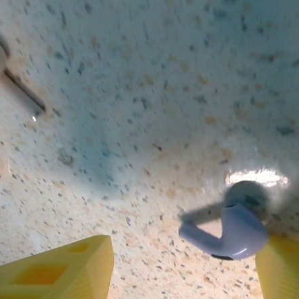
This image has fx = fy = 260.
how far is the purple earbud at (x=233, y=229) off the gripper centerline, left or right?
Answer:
Right by 1.6 cm.
